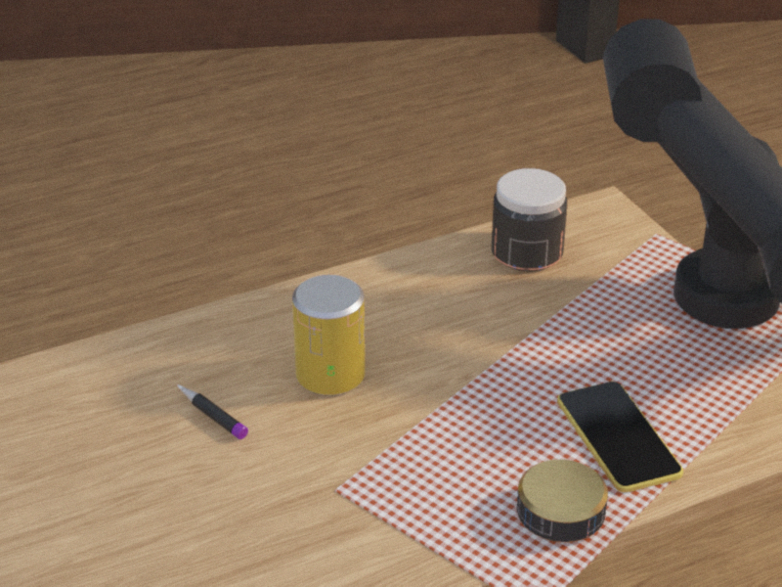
- Which of these two is further from the camera: the can at <562, 501>, the point at <278, 273>?
- The point at <278, 273>.
- Can you tell how far the marker at <216, 413> is from the camera?
- Approximately 1.57 metres.
- So how far away from us is the point at <53, 512> in this picture?
- Approximately 1.48 metres.
- Tell me how far into the scene the point at <626, 522> sits, measured from the camera.
- Approximately 1.46 metres.
